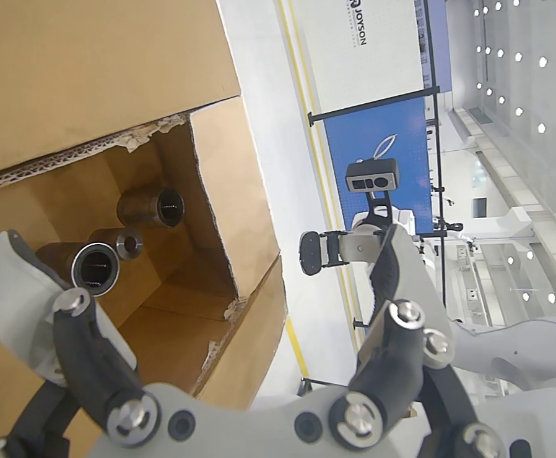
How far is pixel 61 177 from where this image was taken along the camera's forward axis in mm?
288

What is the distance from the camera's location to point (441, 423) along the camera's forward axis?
79mm

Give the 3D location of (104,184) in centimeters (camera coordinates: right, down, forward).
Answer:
(-21.1, -5.4, 33.8)

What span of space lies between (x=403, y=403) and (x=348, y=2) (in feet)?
10.34

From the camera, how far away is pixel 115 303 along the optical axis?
1.140ft

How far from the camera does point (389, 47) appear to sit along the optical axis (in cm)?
253.3

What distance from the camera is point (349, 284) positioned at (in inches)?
158.33

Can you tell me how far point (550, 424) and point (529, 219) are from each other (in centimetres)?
671.2

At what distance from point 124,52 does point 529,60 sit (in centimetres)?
731.4

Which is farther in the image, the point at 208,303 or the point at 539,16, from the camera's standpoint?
the point at 539,16

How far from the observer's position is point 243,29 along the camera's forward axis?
6.496 ft

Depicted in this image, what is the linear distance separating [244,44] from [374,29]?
125.6cm

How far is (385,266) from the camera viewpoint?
0.388ft

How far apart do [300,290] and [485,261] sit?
16.417 feet

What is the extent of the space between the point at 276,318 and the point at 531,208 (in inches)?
276.58

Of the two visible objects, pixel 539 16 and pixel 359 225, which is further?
pixel 539 16

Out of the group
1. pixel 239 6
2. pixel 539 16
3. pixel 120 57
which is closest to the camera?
pixel 120 57

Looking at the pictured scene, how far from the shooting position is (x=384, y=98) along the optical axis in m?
2.77

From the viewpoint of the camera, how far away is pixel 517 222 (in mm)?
5661

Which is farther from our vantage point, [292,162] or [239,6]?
[292,162]

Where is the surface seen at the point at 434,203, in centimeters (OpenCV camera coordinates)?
(173.3, -28.3, 341.8)

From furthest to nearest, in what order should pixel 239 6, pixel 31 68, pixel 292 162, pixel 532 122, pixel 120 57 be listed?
pixel 532 122, pixel 292 162, pixel 239 6, pixel 120 57, pixel 31 68

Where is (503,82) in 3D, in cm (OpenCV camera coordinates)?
(433.2, -280.4, 575.0)
